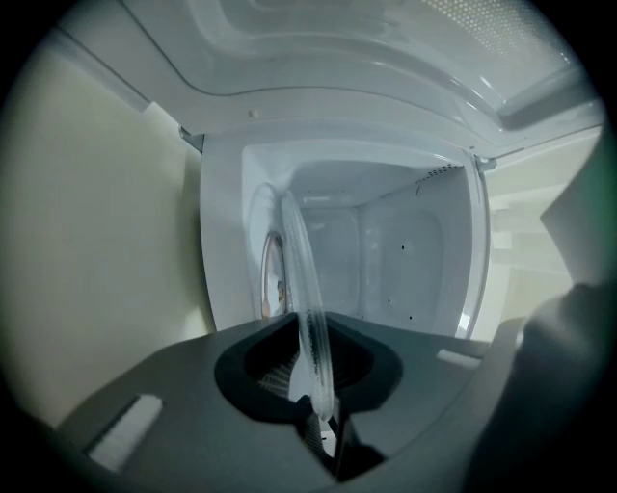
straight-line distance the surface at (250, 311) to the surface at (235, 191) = 71 mm
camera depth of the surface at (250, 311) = 80 mm
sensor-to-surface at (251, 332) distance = 67 mm
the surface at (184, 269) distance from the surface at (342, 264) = 313 mm
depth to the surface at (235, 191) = 73 mm
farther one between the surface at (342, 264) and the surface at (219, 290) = the surface at (342, 264)
